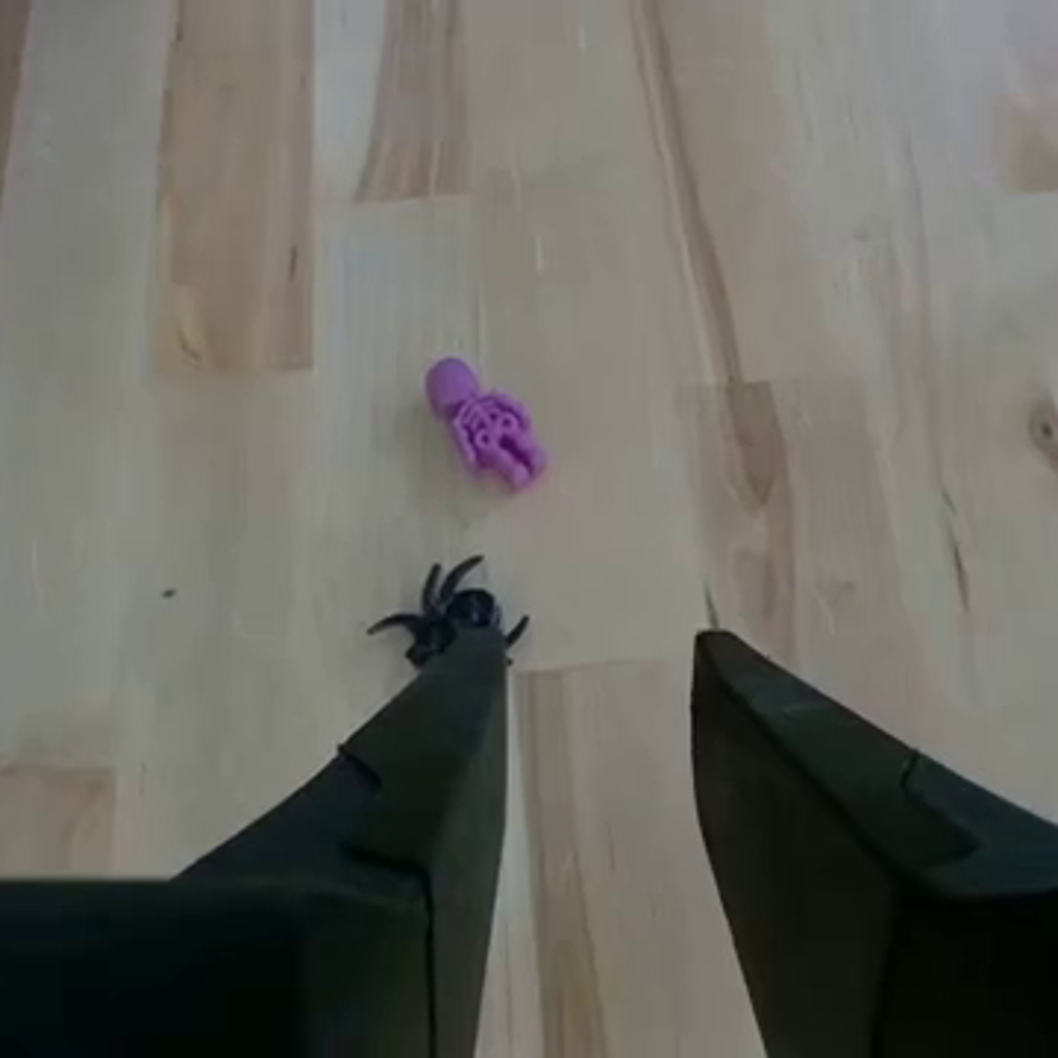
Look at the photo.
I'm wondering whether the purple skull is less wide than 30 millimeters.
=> yes
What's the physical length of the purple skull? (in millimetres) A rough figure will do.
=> around 35 millimeters
